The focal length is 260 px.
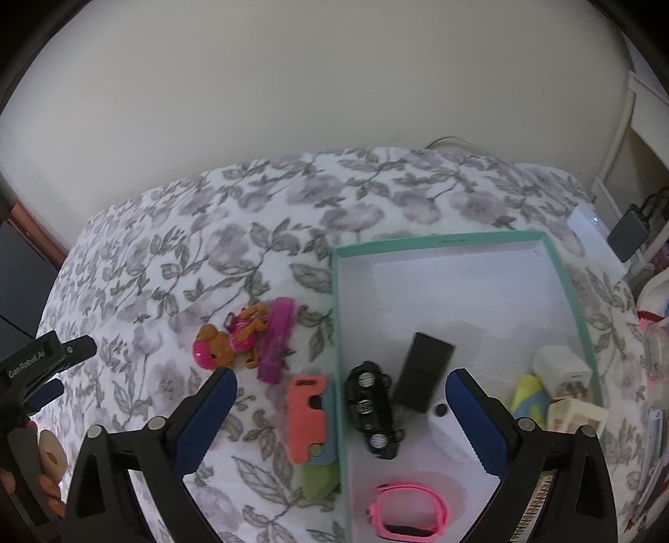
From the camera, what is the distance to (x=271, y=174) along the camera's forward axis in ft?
1.162

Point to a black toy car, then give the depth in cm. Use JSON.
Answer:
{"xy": [374, 412], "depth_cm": 15.7}

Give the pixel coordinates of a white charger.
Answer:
[563,370]

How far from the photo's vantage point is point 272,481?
0.167 m

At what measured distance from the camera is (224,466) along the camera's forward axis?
0.176 m

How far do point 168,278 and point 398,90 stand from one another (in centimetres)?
42.0

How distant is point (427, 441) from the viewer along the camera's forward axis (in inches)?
6.51

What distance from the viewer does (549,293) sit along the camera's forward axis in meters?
0.200

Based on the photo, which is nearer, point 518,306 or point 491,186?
point 518,306

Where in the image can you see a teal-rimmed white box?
(573, 309)

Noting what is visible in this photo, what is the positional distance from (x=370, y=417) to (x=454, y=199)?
0.856 feet

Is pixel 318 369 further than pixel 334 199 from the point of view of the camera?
No

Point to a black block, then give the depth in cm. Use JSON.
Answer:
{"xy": [425, 372], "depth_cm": 15.7}

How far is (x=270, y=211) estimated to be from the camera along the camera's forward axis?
310 millimetres

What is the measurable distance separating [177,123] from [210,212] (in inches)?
9.06

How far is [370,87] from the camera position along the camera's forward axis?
284 millimetres

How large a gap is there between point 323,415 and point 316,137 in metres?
0.397

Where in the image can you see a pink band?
[408, 516]

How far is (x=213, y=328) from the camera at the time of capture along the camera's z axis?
0.677 ft

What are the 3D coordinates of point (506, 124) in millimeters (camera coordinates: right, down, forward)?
(269, -274, 281)

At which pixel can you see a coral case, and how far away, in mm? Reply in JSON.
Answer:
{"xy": [307, 414], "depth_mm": 176}

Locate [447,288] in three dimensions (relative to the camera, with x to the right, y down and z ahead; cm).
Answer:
(9.9, -0.5, 22.2)

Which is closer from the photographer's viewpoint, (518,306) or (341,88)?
(518,306)
